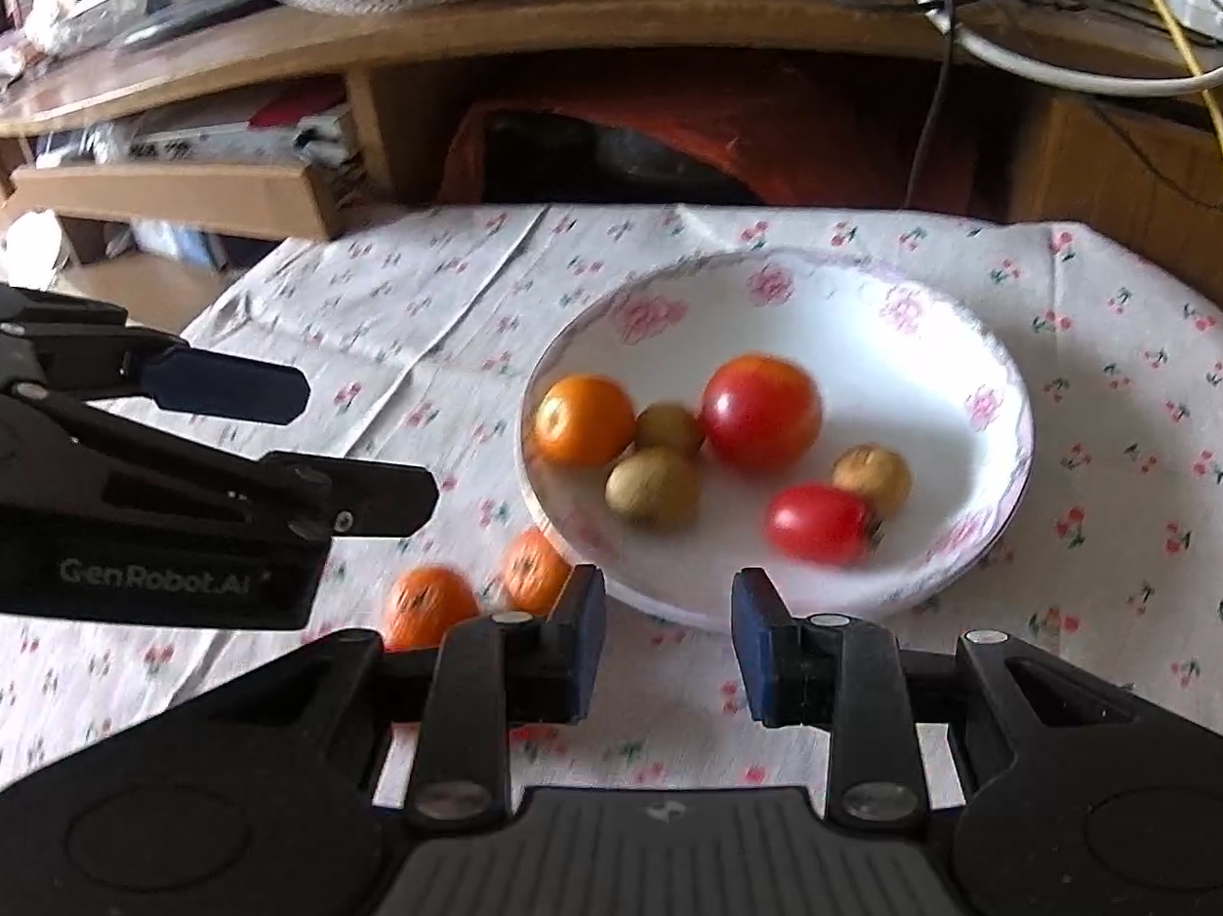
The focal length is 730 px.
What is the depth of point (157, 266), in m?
0.74
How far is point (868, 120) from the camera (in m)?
0.44
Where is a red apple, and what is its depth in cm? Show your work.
Position in the image: (760, 413)
Opposite edges: (705, 387), (815, 442)
Size in pixels = √((815 − 705)² + (442 − 387)²) = 123 px
True size ≈ 4.2 cm
Depth = focal length × true size / size in pixels = 730 × 4.2 / 123 = 24.9 cm
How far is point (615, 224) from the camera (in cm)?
39.9
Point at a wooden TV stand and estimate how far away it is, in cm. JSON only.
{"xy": [563, 22], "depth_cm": 32.1}
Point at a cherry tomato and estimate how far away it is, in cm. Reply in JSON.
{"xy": [819, 522], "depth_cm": 22.0}
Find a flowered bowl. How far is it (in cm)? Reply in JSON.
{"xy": [1002, 364], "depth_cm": 25.0}
